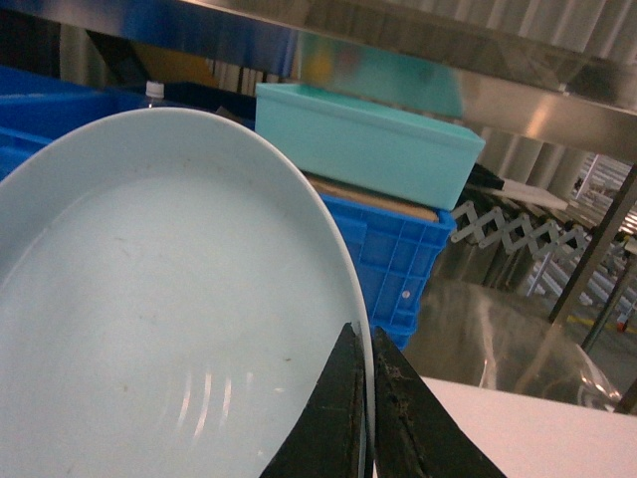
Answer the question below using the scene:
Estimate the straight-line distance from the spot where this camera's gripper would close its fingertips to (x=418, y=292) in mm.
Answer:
446

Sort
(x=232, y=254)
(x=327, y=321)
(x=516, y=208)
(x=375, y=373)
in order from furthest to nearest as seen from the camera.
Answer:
(x=516, y=208) → (x=232, y=254) → (x=327, y=321) → (x=375, y=373)

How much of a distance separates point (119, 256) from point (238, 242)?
4.7 centimetres

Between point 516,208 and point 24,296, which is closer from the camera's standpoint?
point 24,296

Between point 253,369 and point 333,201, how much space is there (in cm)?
38.0

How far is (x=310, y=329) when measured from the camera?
0.360 feet

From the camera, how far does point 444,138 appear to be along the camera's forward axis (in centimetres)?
50.9

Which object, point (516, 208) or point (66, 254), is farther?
point (516, 208)

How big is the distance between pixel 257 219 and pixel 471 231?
1.436 meters

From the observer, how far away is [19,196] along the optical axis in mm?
139

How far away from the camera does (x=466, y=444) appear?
0.213 ft

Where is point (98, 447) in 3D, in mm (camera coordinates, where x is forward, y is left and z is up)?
(120, 68, -60)

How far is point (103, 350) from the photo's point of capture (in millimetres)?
132

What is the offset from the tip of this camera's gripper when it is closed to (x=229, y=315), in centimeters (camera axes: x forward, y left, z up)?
(2.3, 3.9, 0.2)

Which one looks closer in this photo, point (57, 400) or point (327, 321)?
point (327, 321)

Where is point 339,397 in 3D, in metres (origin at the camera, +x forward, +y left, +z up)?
(0.073, -0.003, -0.028)

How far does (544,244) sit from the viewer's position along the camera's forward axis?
4.945 ft

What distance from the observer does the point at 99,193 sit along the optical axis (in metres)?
0.146

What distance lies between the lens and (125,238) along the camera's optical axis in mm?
141

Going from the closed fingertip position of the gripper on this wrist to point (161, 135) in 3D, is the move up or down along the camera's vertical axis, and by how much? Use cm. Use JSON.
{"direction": "up", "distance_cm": 6.0}

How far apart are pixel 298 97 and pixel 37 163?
436 mm

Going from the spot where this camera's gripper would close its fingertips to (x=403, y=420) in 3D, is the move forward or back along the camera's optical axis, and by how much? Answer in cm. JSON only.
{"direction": "back", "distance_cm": 3.2}

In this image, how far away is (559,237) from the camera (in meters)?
1.501

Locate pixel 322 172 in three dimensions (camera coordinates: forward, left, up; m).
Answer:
(0.565, 0.003, 0.106)

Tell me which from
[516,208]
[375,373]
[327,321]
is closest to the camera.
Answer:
[375,373]

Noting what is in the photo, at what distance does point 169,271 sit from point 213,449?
0.189 ft

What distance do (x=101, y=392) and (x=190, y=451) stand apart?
0.126 feet
